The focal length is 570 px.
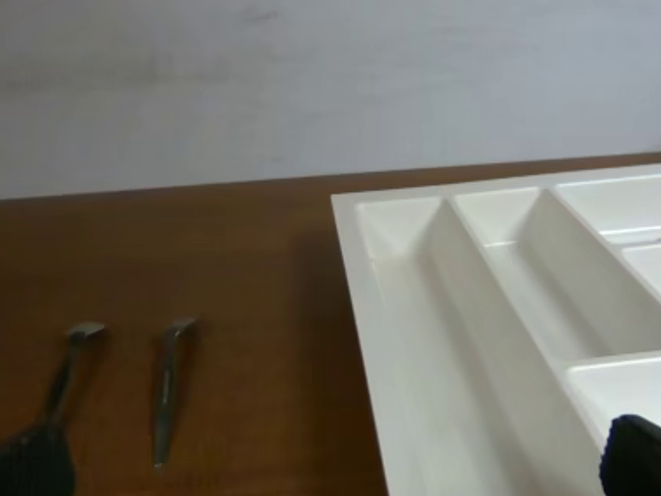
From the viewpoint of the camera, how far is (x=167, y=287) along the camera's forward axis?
44.7 centimetres

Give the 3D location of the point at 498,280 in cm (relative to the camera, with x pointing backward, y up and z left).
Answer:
(-33.9, -1.9, -10.2)

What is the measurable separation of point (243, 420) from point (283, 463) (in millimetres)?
39

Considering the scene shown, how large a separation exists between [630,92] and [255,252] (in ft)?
1.41

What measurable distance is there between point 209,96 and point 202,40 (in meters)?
0.05

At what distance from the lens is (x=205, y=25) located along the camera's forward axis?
1.779 feet

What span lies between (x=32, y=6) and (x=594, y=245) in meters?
0.53

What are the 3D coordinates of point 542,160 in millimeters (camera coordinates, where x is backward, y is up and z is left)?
(-618, 97, -234)

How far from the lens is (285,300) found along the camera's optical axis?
1.379 ft

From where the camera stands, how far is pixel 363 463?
0.954 ft

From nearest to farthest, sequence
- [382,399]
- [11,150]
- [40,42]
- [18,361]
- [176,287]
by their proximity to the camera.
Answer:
[382,399] → [18,361] → [176,287] → [40,42] → [11,150]

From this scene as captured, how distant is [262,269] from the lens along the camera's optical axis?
461 millimetres

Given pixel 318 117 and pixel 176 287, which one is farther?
pixel 318 117

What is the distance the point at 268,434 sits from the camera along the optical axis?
0.31 metres

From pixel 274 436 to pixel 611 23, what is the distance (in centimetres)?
51.5

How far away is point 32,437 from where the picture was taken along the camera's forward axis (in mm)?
86

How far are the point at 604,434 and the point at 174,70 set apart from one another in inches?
19.25

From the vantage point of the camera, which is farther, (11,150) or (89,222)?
(11,150)

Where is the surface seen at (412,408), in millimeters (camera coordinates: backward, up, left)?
(-327, -94, -48)

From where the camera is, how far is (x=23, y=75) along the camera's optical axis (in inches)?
21.92

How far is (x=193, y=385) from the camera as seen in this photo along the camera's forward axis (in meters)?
0.35

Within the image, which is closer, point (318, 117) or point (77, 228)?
point (77, 228)

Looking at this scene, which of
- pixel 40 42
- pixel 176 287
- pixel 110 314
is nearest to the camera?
pixel 110 314
